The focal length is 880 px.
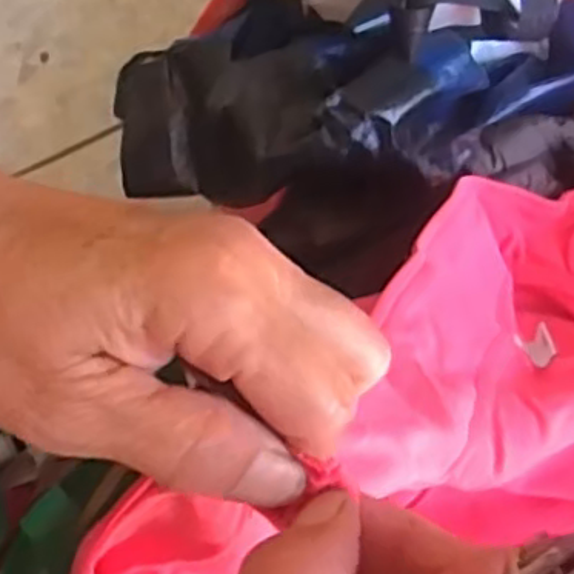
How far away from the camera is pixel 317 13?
52.2cm

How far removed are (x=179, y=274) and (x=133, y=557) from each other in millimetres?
145

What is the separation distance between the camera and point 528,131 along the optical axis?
1.637 ft

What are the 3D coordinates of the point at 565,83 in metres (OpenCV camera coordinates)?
(0.157, -0.115, 0.485)

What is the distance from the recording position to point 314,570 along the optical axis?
0.197m

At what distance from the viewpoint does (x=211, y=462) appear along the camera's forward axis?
0.664ft

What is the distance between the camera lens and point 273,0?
52.7 cm

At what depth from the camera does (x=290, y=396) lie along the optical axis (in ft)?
0.673

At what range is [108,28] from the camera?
773 mm

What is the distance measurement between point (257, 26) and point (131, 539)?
33.0cm

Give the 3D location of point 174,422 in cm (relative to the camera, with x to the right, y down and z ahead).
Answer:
(-2.5, 2.9, 20.0)

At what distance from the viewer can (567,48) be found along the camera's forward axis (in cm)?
50.7

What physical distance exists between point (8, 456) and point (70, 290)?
0.388m

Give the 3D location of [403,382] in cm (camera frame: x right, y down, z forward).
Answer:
(4.4, 3.5, 33.6)

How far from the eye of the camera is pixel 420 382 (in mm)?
342
